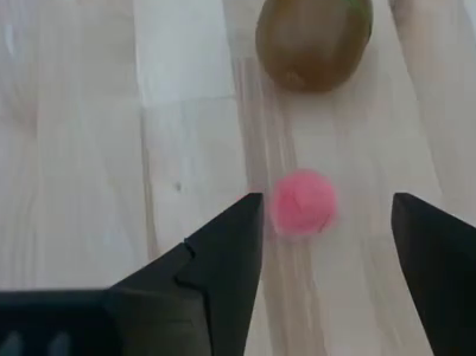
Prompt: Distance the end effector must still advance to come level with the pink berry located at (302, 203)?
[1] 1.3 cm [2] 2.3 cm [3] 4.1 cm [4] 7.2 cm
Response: 3

